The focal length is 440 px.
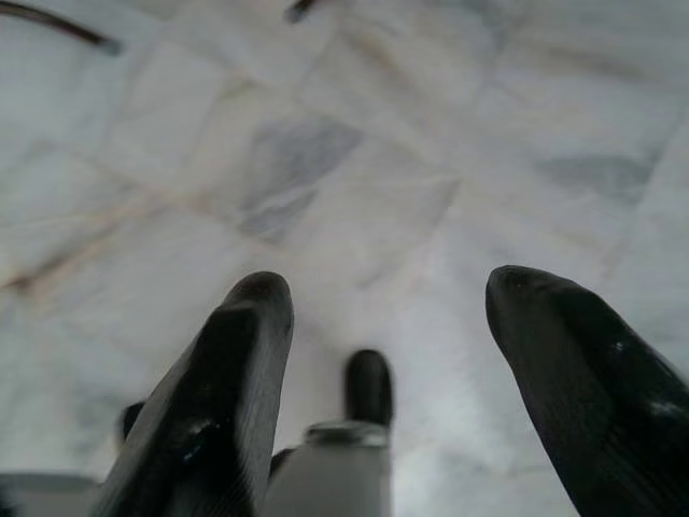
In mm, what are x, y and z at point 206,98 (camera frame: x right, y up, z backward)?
(-266, 289, -825)

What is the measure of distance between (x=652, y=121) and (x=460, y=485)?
752 mm

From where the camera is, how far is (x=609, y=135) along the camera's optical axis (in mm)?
815

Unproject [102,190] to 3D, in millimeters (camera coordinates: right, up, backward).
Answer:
(-454, 111, -806)

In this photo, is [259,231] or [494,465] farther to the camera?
[259,231]

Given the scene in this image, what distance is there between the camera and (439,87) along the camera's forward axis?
816mm

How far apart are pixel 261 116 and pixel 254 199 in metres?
0.168

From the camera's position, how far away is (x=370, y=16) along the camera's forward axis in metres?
0.849

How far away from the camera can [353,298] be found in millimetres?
691

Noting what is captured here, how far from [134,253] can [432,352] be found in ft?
1.801

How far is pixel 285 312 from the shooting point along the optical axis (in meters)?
0.099

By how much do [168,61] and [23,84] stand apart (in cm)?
29.2

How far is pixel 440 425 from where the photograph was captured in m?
0.635

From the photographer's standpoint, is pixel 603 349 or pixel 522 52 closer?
pixel 603 349

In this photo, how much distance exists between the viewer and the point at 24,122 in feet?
2.740

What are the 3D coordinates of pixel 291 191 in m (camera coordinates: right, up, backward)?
(-0.093, 0.101, -0.749)

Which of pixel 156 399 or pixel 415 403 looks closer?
pixel 156 399

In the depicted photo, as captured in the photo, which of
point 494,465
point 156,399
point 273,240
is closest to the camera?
point 156,399

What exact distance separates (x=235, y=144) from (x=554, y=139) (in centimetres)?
59.7

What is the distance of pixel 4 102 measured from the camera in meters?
0.843

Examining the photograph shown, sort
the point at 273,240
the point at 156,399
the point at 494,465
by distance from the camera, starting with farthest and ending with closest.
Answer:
the point at 273,240
the point at 494,465
the point at 156,399

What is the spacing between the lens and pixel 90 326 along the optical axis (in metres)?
0.750

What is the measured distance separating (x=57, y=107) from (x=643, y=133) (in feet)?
3.709
